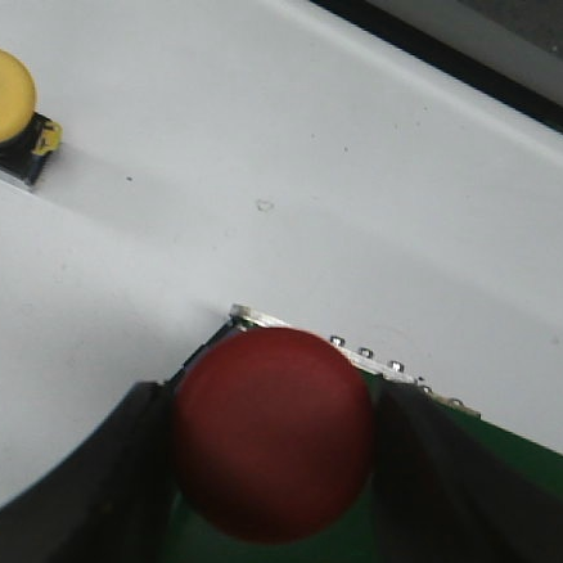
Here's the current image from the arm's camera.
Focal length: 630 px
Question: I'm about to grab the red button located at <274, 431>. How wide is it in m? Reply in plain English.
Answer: Approximately 0.036 m.

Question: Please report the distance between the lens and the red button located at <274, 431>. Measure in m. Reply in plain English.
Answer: I'd estimate 0.110 m.

